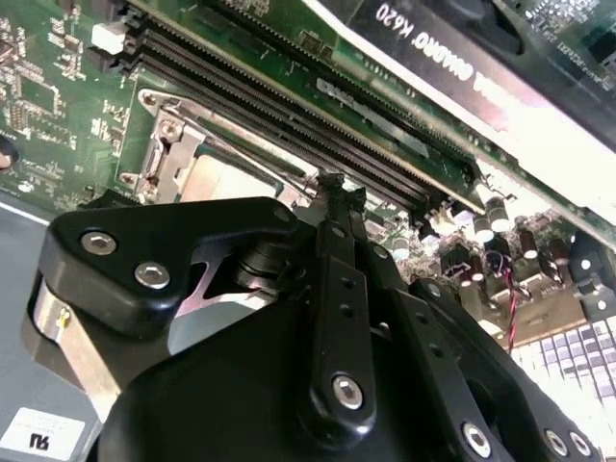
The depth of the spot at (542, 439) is 7 cm.
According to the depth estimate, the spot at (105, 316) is 7 cm from the camera.
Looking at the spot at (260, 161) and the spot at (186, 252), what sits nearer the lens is the spot at (186, 252).
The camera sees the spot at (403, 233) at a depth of 20 cm.
